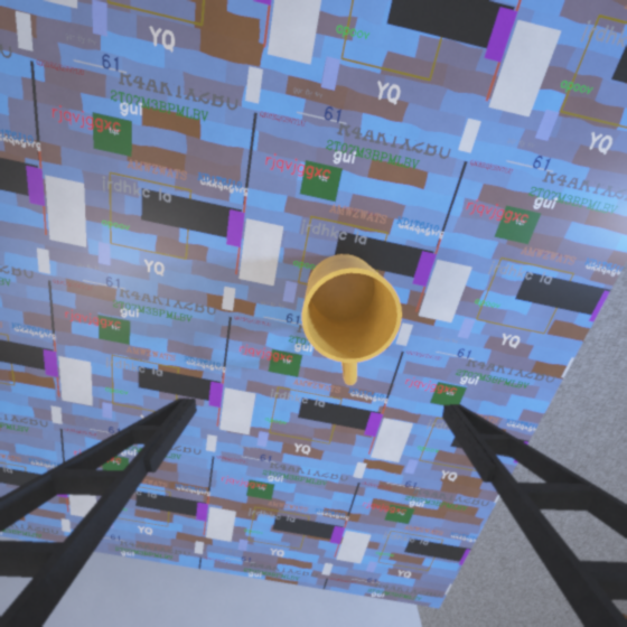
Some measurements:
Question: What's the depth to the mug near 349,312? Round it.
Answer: 28 centimetres

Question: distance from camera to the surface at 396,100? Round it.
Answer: 23 centimetres

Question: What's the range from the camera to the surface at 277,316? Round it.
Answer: 28 centimetres

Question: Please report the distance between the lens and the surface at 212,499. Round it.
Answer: 36 centimetres

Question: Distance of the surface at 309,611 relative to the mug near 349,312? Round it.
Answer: 51 centimetres

